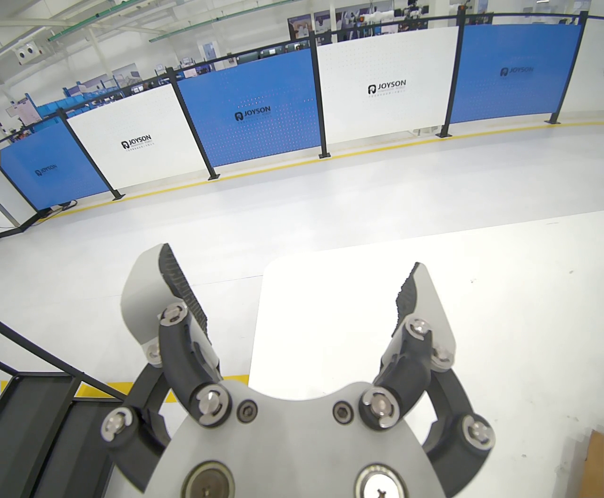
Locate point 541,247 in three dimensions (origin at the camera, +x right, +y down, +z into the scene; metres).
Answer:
(0.479, -0.015, 0.403)

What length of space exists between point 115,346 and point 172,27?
15.507ft

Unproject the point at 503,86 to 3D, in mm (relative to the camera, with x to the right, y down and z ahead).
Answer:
(2336, -1876, 2270)

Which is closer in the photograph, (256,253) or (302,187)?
(256,253)

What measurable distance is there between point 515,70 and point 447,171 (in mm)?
1577

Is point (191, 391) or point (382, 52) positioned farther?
point (382, 52)

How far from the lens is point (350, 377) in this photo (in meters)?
0.31

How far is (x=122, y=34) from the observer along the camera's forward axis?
10.257 ft

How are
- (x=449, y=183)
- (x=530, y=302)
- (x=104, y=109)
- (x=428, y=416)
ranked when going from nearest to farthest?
(x=428, y=416), (x=530, y=302), (x=449, y=183), (x=104, y=109)

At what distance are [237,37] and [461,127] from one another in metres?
3.71

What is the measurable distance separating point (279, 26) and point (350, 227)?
4.05 metres

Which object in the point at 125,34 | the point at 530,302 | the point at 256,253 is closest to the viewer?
the point at 530,302

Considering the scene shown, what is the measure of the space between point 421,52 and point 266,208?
2.23 meters

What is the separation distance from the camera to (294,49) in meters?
2.17

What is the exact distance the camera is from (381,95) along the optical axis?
2.41 m

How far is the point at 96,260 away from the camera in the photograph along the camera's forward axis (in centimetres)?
192.9

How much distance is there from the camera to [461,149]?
90.59 inches

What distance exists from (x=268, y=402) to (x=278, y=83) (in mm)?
2902

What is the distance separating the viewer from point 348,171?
234.9 cm

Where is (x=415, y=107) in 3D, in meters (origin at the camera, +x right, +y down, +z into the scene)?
(1.388, -1.679, 2.479)

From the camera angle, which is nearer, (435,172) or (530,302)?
(530,302)

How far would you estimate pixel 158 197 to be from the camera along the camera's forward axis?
2.70 m

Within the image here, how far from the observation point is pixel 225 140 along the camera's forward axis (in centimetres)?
266.0
